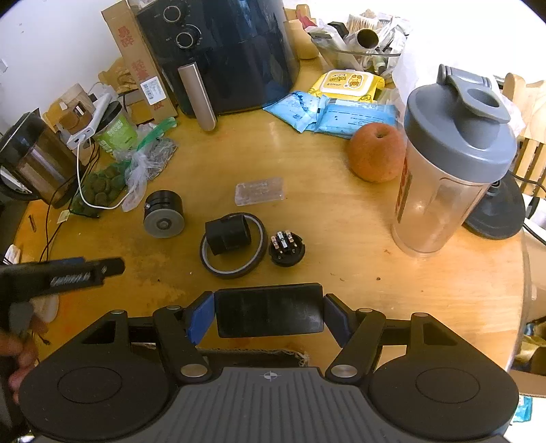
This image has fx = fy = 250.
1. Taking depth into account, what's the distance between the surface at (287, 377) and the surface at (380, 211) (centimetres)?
29 centimetres
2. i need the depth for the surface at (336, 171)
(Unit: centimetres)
34 centimetres
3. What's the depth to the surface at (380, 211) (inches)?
12 inches
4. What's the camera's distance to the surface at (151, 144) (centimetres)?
45 centimetres
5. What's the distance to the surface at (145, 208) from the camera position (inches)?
12 inches
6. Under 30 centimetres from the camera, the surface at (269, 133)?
Nope
